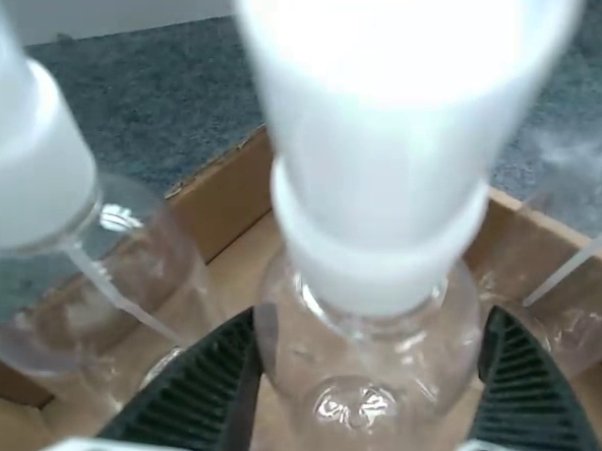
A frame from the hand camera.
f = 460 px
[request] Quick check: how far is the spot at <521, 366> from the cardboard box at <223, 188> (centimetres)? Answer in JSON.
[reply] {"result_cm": 11.9}
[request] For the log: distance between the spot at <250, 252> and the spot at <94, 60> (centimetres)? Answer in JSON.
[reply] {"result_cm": 18.0}
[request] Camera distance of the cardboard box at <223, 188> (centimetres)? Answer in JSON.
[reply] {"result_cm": 17.5}
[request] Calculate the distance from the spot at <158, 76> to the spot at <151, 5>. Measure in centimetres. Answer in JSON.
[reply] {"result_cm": 6.3}
